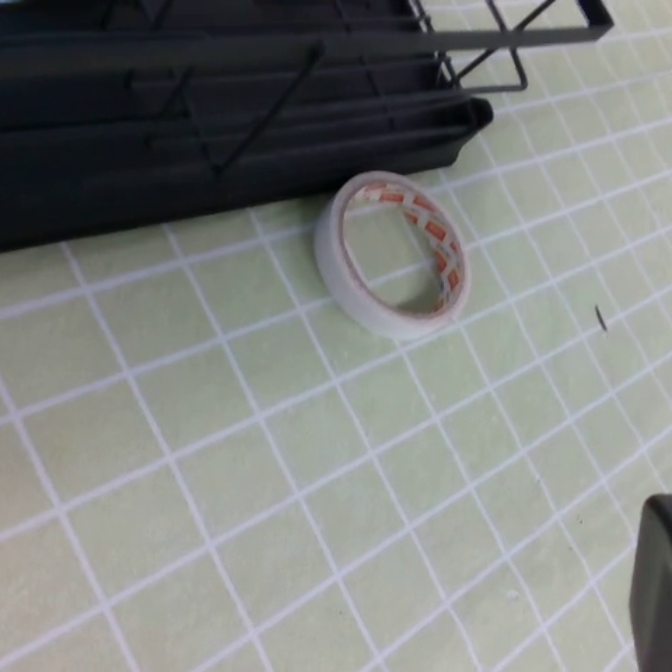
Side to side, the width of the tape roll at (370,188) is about 9.1 cm.
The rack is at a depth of 37.2 cm.
